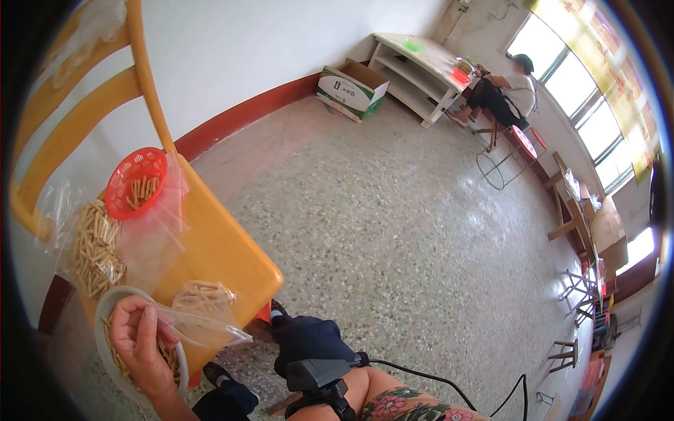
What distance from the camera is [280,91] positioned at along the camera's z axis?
959 millimetres

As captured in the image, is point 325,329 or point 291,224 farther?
point 291,224

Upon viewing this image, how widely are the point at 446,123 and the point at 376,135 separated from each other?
780mm

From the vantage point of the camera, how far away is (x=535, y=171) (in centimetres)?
196.3

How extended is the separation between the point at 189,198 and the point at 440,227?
1.037m

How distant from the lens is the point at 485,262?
3.229ft

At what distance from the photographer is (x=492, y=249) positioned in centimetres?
105.6

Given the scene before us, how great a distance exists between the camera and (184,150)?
0.743 metres

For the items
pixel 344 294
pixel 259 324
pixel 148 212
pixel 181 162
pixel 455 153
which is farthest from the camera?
pixel 455 153

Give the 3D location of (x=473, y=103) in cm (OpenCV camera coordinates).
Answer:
(118.8, -92.6, 146.7)

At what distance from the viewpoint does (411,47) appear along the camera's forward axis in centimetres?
110.1

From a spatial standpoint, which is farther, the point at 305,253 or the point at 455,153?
the point at 455,153

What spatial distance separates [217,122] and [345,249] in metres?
0.780

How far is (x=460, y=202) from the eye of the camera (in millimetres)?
1124

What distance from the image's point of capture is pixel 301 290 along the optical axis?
69.9 cm

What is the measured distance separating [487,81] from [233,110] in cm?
193.2

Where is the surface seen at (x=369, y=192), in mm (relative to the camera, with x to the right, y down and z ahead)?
(137, -73, 966)

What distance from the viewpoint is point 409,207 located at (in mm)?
997

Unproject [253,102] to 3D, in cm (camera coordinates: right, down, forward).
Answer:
(-40.6, -50.3, 88.1)

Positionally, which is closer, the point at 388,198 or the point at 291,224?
the point at 291,224

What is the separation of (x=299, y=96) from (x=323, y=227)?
0.777 metres

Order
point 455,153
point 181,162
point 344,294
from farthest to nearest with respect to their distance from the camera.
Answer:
point 455,153, point 344,294, point 181,162

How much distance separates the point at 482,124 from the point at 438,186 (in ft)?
4.396
